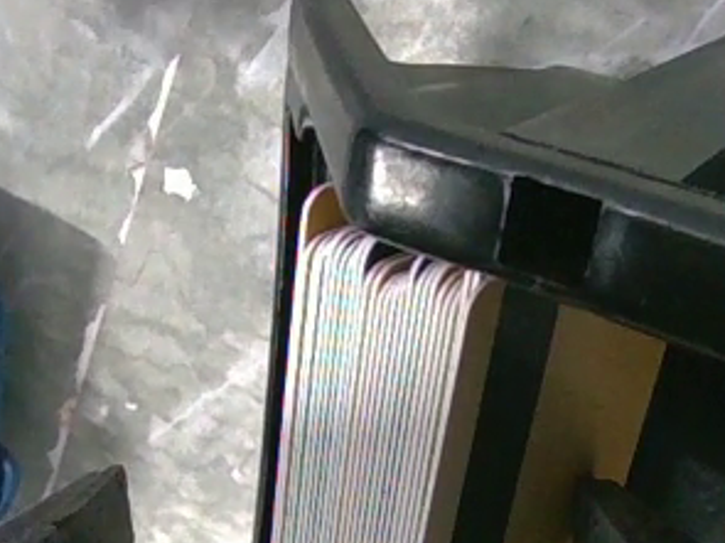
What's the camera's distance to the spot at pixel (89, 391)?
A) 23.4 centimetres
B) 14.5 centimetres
A)
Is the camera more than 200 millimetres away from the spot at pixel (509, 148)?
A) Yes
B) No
B)
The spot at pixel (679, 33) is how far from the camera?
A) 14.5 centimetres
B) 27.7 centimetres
A)
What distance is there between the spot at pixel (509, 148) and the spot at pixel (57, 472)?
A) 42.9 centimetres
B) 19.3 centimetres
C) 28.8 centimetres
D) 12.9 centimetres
B)
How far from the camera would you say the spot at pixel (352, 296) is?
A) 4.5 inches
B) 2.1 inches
A)
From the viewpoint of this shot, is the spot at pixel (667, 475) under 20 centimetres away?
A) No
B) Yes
B)
